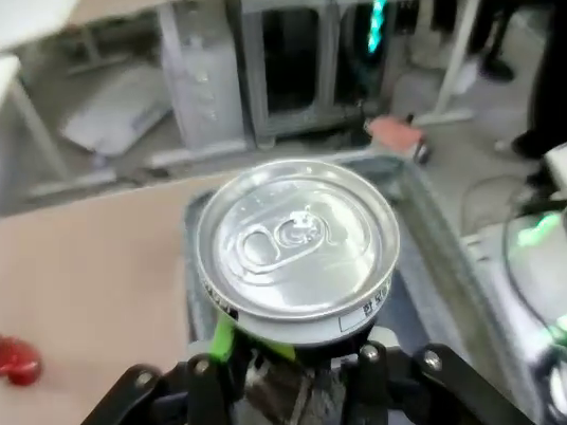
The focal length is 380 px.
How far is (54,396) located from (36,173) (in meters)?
1.70

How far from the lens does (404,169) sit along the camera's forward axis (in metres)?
0.36

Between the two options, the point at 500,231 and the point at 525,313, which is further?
the point at 500,231

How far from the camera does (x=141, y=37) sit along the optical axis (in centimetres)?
236.4

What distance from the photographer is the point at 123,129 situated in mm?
1709

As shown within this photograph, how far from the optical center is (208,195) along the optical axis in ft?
1.09

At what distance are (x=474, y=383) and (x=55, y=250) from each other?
433 mm

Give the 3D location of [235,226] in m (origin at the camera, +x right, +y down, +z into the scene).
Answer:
(-0.014, 0.004, 0.109)

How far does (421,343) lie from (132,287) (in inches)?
11.26

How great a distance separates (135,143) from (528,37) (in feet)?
9.29

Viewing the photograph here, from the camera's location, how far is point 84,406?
0.957 feet

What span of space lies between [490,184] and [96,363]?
156.9cm

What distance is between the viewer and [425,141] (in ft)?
4.78

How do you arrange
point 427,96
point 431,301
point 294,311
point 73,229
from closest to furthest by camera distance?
point 294,311, point 431,301, point 73,229, point 427,96

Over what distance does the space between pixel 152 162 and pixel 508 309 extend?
1.52 metres

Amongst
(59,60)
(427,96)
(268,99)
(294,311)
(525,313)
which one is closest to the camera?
(294,311)

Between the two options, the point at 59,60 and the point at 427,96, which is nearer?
the point at 427,96

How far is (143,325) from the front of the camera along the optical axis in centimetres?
34.2

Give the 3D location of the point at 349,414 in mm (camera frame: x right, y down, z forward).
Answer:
(16, 49, 83)

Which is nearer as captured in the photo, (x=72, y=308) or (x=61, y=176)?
(x=72, y=308)

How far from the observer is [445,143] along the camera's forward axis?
1.60 metres

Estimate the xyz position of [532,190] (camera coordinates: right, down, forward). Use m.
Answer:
(1.075, -0.092, 1.414)

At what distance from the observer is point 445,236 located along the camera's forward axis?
12.57 inches
